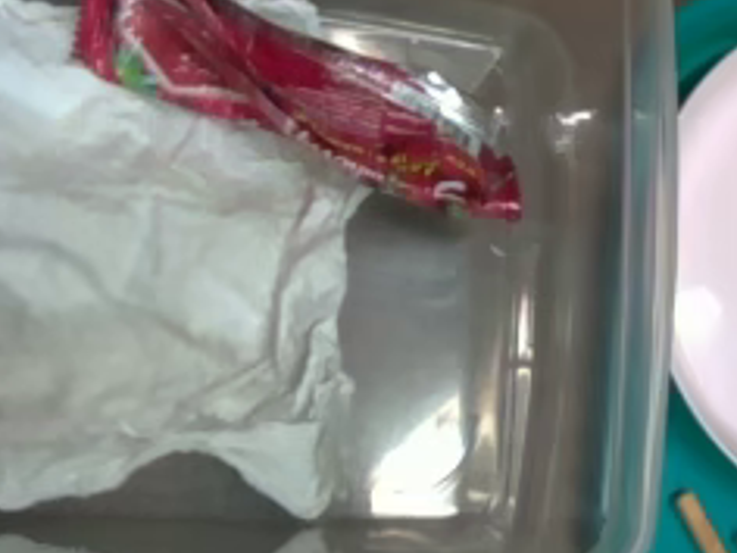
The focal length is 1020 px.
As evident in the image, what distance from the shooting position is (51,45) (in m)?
0.31

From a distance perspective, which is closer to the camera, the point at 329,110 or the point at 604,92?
the point at 604,92

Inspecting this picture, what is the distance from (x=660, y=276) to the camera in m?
0.24

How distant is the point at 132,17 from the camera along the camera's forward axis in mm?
305

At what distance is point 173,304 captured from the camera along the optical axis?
0.29m

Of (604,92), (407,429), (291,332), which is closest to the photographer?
(604,92)

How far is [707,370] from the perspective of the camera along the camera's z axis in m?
0.34

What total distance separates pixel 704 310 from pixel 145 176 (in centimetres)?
18.8

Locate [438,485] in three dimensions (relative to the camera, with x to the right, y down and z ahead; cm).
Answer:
(2.3, 6.8, 32.8)

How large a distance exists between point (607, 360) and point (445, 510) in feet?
0.33

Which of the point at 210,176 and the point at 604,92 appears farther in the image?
the point at 210,176

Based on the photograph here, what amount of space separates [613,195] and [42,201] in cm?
15.1

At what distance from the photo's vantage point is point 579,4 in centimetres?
29.2

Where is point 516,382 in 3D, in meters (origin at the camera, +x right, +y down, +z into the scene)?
(0.050, 0.036, 0.336)

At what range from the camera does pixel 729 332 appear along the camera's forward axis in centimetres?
34.6

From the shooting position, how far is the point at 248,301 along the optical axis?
0.30 meters

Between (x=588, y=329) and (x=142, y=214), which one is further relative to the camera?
(x=588, y=329)

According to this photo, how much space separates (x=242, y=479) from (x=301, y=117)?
0.11 metres

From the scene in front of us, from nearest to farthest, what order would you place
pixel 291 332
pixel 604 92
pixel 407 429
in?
pixel 604 92 → pixel 291 332 → pixel 407 429

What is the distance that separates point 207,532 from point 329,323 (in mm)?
75

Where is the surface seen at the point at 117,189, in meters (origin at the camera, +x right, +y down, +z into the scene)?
(-0.066, -0.023, 0.297)

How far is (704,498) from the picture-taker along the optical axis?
33.7cm
